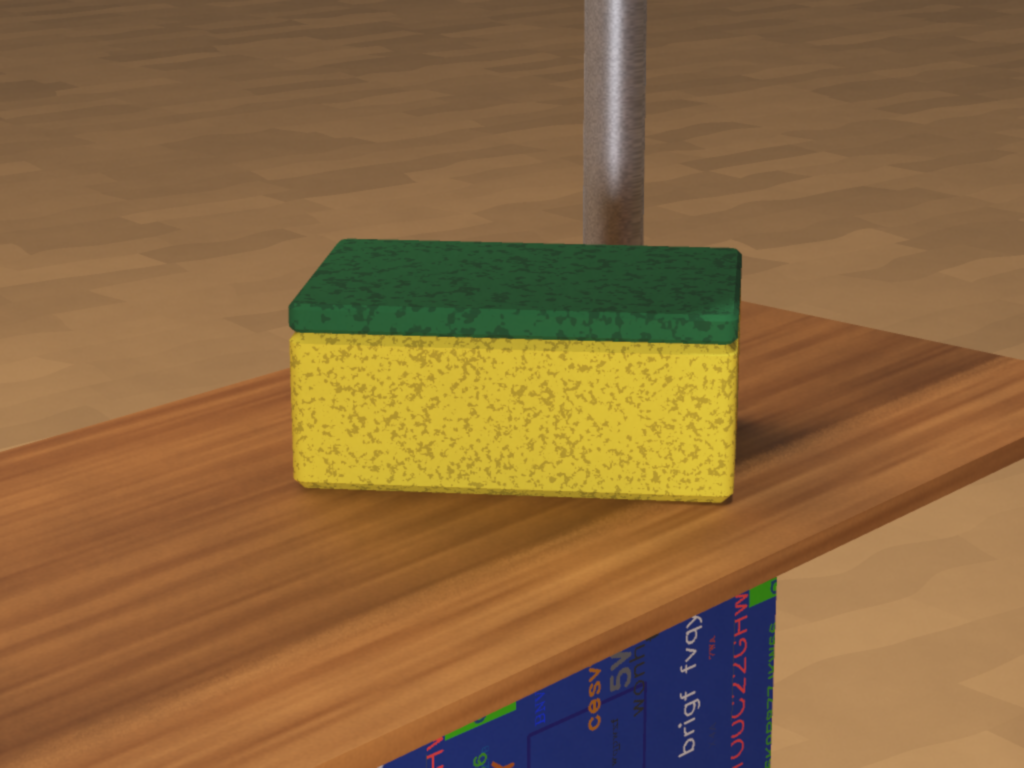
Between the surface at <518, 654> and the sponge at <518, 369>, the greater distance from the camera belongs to the sponge at <518, 369>.
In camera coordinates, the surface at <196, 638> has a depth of 394mm.
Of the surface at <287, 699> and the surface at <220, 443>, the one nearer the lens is the surface at <287, 699>.
